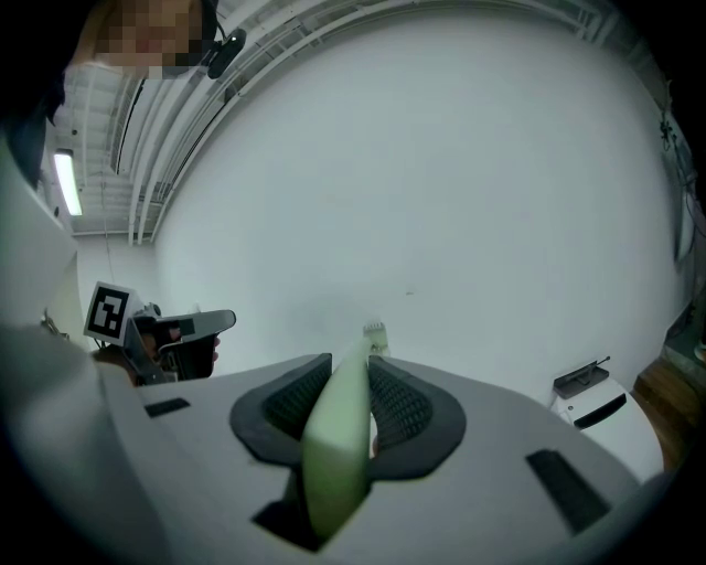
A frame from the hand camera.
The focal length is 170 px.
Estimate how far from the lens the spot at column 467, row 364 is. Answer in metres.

0.478 metres

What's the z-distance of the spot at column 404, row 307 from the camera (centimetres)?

54.4 centimetres

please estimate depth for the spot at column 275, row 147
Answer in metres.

0.678 metres

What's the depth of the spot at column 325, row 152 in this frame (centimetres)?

58.4 centimetres

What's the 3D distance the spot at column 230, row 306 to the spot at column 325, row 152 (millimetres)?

1030 millimetres

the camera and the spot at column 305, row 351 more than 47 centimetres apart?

yes

